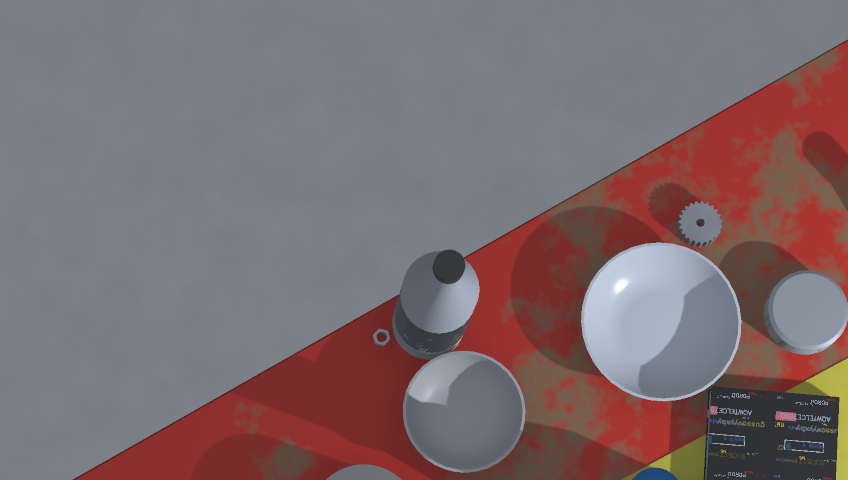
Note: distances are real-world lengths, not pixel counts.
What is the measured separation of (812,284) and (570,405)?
28.4cm

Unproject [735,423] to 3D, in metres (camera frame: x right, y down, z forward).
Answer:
(0.324, 0.191, 3.003)

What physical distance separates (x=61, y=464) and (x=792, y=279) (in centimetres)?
106.5

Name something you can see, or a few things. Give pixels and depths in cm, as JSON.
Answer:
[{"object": "bottle", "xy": [435, 304], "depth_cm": 280.9}, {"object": "can", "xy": [806, 312], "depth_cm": 302.1}]

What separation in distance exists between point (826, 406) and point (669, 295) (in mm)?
201

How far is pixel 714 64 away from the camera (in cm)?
380.2

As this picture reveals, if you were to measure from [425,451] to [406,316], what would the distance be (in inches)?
6.81

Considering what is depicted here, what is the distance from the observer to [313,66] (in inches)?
148.25

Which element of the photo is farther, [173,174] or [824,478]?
[173,174]

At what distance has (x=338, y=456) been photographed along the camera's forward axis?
299.2 cm

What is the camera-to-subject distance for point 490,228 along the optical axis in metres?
3.735

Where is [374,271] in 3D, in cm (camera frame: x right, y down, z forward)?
(-6.4, 4.0, 371.3)

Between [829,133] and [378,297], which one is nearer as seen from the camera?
[829,133]

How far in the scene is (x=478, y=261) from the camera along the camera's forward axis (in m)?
3.046

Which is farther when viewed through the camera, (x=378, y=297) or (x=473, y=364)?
(x=378, y=297)

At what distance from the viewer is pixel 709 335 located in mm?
3035

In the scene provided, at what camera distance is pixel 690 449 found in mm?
3016

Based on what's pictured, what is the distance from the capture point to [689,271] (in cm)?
304.0
